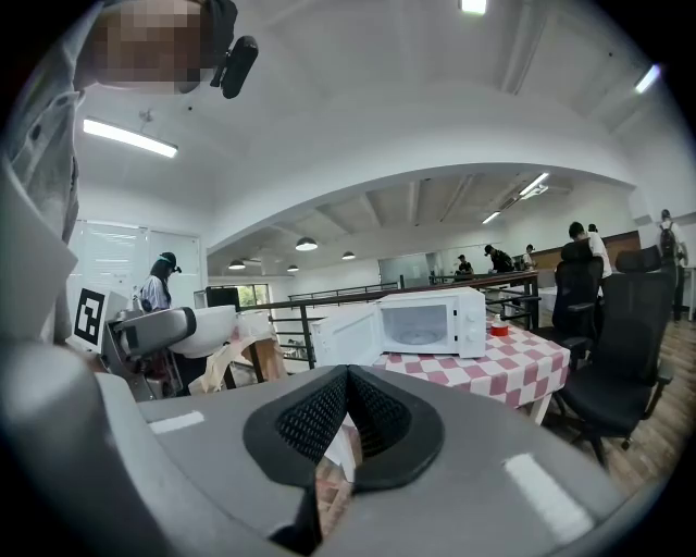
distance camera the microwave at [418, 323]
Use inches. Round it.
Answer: 35
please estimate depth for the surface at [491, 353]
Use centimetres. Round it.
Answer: 51
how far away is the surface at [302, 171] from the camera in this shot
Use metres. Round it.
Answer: 1.85
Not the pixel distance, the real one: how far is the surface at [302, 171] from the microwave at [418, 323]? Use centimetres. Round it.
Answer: 215
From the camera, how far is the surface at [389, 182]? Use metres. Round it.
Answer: 1.61
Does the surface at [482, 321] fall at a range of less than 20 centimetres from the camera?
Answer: no
